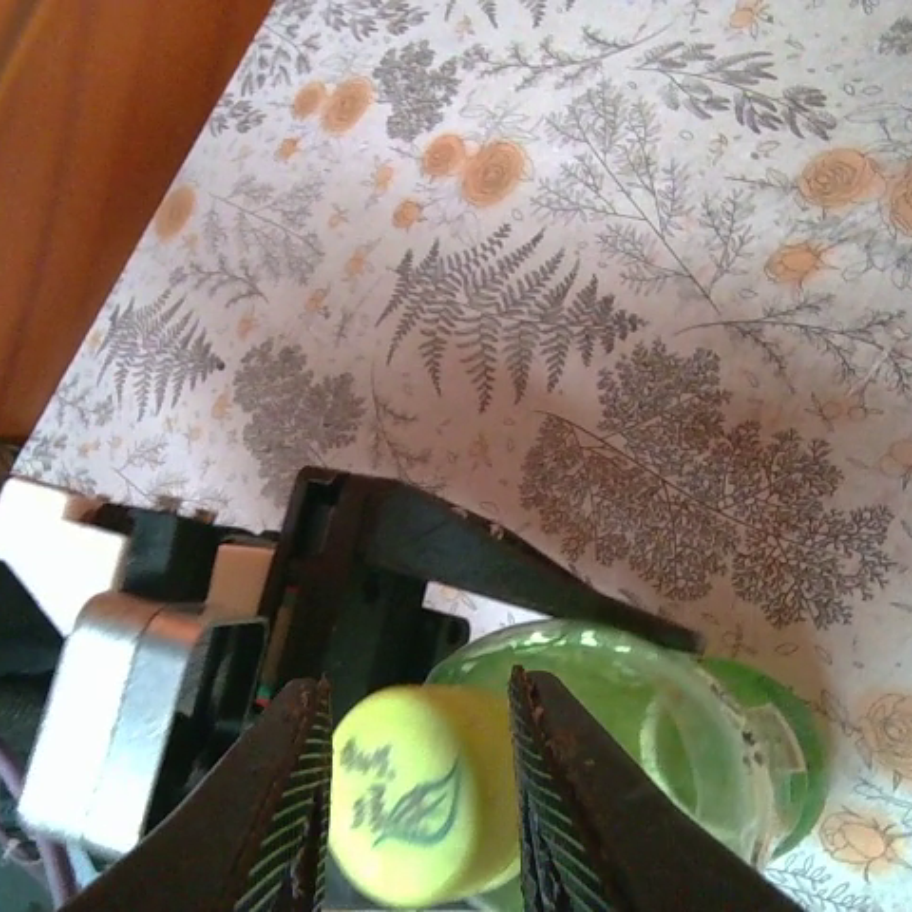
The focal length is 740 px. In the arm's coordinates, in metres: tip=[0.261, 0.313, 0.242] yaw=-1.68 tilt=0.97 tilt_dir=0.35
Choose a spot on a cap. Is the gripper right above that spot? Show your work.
Cap: at (405, 795)
Spot straight below the gripper: (471, 713)
Error right in the image ~ -0.008 m
Error up in the image ~ -0.011 m
Image right, in the arm's axes = (cos(yaw), sin(yaw)) = (cos(-1.68), sin(-1.68)) = (-0.109, -0.994)
Image up, in the arm's axes = (-sin(yaw), cos(yaw)) = (0.994, -0.109)
Move = error right * image right + error up * image up = -0.008 * (-0.109, -0.994) + (-0.011) * (0.994, -0.109) = (-0.010, 0.009) m
Goal = tip + move = (0.261, 0.313) + (-0.010, 0.009) = (0.251, 0.322) m
Distance to move = sqrt((-0.010)**2 + 0.009**2) = 0.013 m
Lined up (within 0.02 m)? 0.013 < 0.02, so yes
